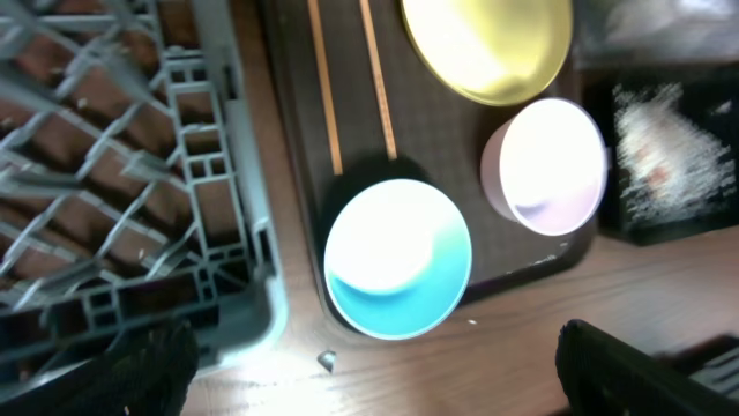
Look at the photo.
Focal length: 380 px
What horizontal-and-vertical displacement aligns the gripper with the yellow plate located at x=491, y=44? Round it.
Before approaching the yellow plate, the arm must first move 4 inches right and 2 inches up.
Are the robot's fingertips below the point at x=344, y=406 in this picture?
No.
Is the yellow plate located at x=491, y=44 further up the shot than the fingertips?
Yes.
